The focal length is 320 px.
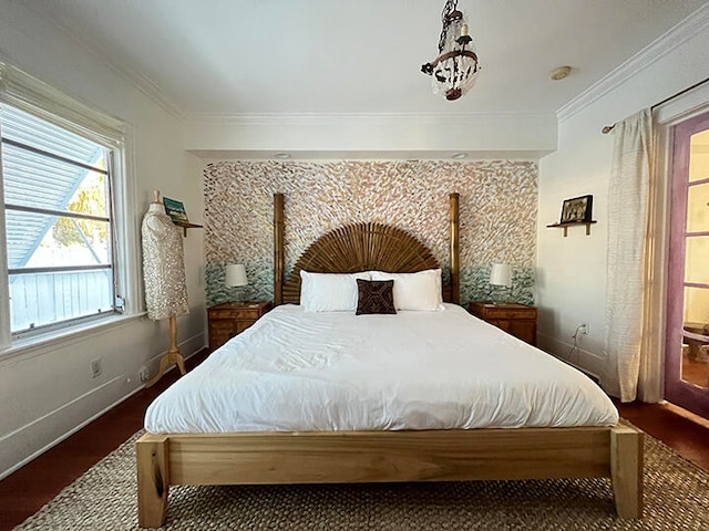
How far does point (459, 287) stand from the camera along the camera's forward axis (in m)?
3.68

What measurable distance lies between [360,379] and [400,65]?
2307 mm

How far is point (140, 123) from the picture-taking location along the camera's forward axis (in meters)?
2.76

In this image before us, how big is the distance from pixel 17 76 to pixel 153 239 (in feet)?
4.03

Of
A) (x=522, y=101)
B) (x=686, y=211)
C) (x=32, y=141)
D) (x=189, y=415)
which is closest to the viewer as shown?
(x=189, y=415)

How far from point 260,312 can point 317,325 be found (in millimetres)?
1090

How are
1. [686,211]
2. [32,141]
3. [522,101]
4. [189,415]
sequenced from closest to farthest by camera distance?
[189,415]
[32,141]
[686,211]
[522,101]

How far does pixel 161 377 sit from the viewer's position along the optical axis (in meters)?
2.92

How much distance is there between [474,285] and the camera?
3.76m

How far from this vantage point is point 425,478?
4.56 ft

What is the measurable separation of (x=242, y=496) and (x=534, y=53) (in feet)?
10.9

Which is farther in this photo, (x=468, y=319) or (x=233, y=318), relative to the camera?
(x=233, y=318)

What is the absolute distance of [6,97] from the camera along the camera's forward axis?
171cm

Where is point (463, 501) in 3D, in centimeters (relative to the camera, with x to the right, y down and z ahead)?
(51, 111, 150)

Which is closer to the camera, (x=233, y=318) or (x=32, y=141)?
(x=32, y=141)

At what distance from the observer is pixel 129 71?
8.29 ft

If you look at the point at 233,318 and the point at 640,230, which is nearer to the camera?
the point at 640,230

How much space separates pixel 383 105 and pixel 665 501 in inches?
131

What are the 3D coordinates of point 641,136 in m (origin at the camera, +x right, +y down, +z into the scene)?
(2.14, -0.96, 2.37)

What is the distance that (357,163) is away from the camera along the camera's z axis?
12.0ft

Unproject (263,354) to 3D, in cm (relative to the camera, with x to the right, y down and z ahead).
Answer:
(-51, 49, 176)

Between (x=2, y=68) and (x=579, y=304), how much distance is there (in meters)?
4.55

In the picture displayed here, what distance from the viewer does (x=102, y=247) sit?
247 centimetres
